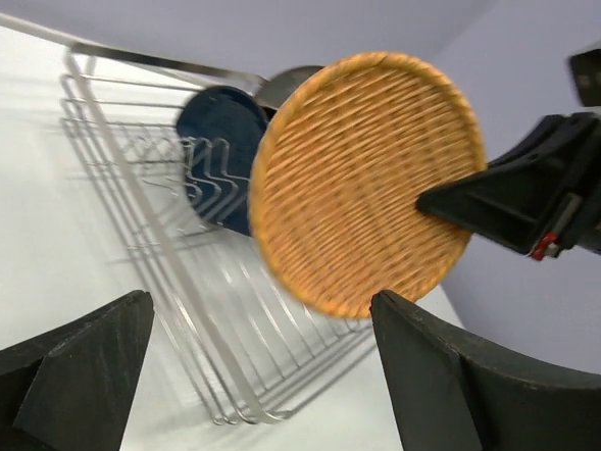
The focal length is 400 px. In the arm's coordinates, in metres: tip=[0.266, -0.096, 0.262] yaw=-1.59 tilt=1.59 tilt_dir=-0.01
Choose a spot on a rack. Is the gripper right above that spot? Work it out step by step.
Rack: pixel (255, 352)
Where the gripper would land: (79, 445)
Offset right in the picture ≈ 0.159 m
Offset up in the picture ≈ 0.122 m
Picture right, in the arm's axes = (cos(yaw), sin(yaw)) = (cos(-1.59), sin(-1.59)) = (-0.019, -1.000)
Picture up, in the arm's axes = (-sin(yaw), cos(yaw)) = (1.000, -0.019)
Move = offset right × picture right + offset up × picture up = 0.159 × (-0.019, -1.000) + 0.122 × (1.000, -0.019) = (0.119, -0.161) m
Goal = tip + move = (0.266, -0.096) + (0.119, -0.161) = (0.385, -0.257) m
Length of the move = √(0.119² + (-0.161)²) = 0.200 m
Lined up (within 0.02 m)? 0.200 ≥ 0.02, so no
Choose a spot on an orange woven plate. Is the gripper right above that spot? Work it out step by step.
Orange woven plate: pixel (378, 130)
Where the gripper would land: (79, 445)
Offset right in the picture ≈ 0.075 m
Offset up in the picture ≈ 0.148 m
Picture right, in the arm's axes = (cos(yaw), sin(yaw)) = (cos(-1.59), sin(-1.59)) = (-0.019, -1.000)
Picture up, in the arm's axes = (-sin(yaw), cos(yaw)) = (1.000, -0.019)
Move = offset right × picture right + offset up × picture up = 0.075 × (-0.019, -1.000) + 0.148 × (1.000, -0.019) = (0.147, -0.078) m
Goal = tip + move = (0.266, -0.096) + (0.147, -0.078) = (0.413, -0.174) m
Length of the move = √(0.147² + (-0.078)²) = 0.166 m
Lined up (within 0.02 m)? 0.166 ≥ 0.02, so no
